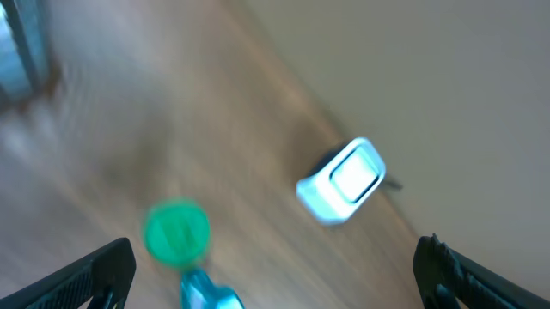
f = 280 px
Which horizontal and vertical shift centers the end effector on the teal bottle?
Left 2.9 in, then down 7.3 in.
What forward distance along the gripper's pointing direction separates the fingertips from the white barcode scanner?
12.4 in.
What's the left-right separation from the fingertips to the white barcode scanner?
Right 4.4 in.
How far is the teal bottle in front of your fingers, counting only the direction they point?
4.9 in.
